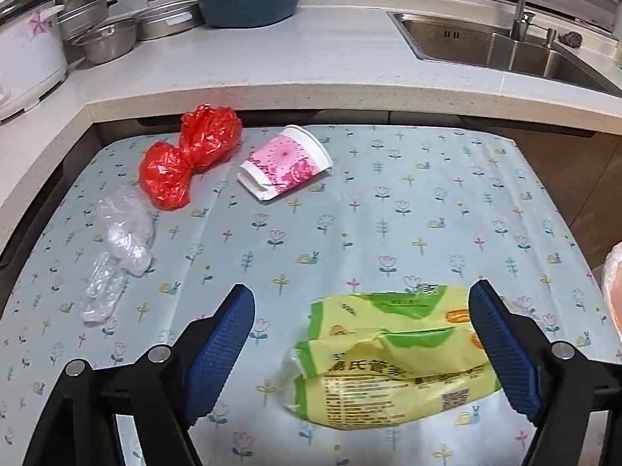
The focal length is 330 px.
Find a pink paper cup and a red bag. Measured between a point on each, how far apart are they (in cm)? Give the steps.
Pink paper cup: pixel (294, 155), depth ≈ 35.7 cm
Red bag: pixel (211, 131), depth ≈ 36.8 cm
Gap in the image plane ≈ 11.3 cm
Depth gap = 36.8 - 35.7 = 1.1 cm
Straight-line distance = sqrt(gap in the image plane^2 + depth gap^2) = sqrt(11.3^2 + 1.1^2) = 11.4 cm
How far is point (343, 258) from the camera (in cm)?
30.1
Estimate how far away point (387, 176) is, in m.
0.392
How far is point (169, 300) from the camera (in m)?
0.252
